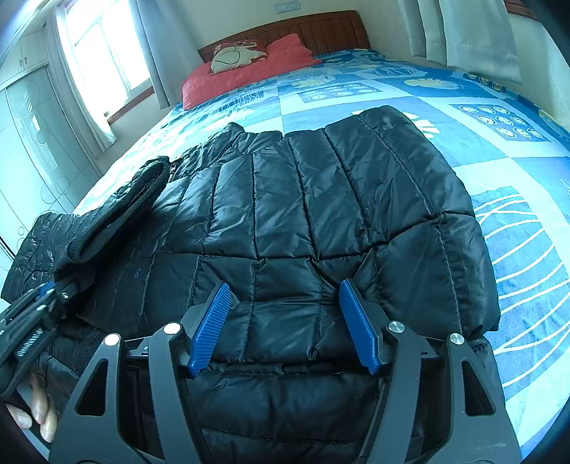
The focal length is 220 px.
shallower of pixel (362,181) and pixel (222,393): Pixel (222,393).
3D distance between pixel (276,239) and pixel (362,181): 6.9cm.
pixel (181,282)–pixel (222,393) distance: 7.6cm.
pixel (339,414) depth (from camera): 6.6cm.
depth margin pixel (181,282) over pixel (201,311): 4.5cm.
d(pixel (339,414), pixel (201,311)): 7.6cm.
